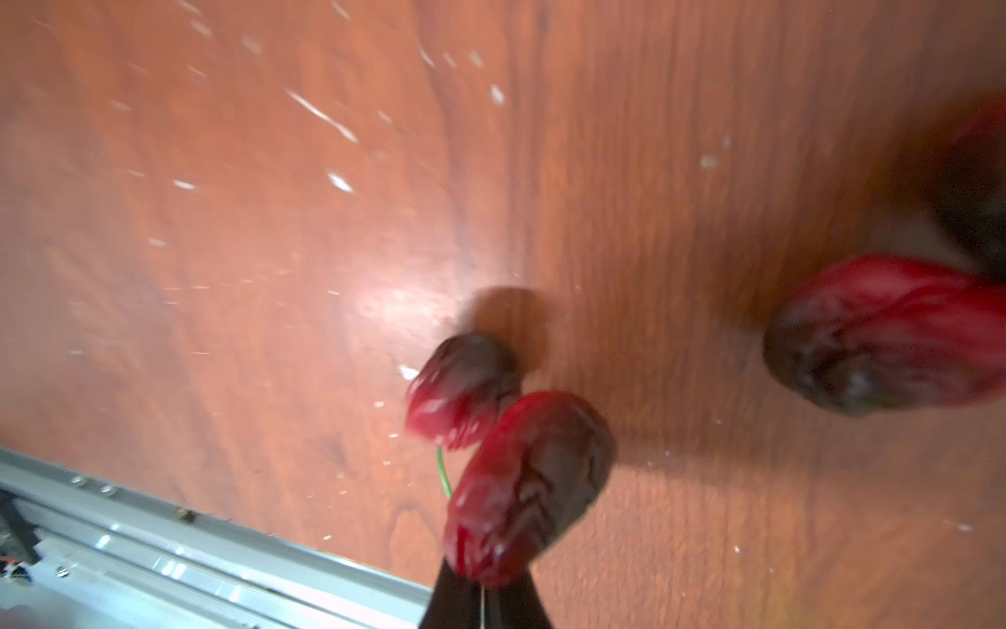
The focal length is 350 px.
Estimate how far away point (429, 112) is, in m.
0.083
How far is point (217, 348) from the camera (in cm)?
13.8
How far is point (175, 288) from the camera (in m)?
0.131
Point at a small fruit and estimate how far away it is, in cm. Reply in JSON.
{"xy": [885, 335], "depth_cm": 5.2}
